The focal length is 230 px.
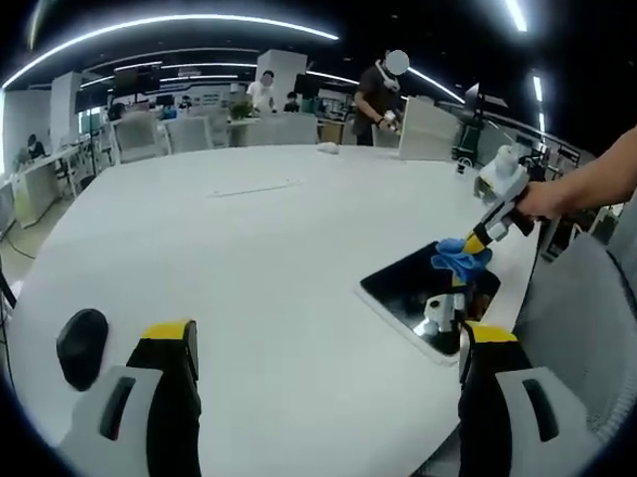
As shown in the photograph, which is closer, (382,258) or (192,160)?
(382,258)

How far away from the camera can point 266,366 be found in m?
0.202

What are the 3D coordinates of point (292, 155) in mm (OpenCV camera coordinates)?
(-141, -440, 1167)

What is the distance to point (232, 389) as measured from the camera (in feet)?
0.568

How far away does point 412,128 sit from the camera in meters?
1.154

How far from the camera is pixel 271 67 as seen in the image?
306.5cm

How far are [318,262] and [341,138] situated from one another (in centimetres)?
333.7

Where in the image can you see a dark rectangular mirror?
[417, 294]

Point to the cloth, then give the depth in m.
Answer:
[458,259], 0.346 m

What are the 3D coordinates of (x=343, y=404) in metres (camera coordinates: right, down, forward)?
(0.021, 0.154, 0.171)

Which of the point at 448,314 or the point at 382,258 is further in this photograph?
the point at 382,258

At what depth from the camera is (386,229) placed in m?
0.501

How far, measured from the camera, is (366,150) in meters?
1.485

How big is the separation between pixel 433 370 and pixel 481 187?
36.36 inches

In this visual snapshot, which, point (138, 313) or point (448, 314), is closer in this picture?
point (138, 313)

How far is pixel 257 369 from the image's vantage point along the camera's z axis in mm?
198

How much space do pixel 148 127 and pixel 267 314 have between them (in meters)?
1.900

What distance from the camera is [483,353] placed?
6.8 cm

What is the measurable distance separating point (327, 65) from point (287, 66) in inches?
35.11
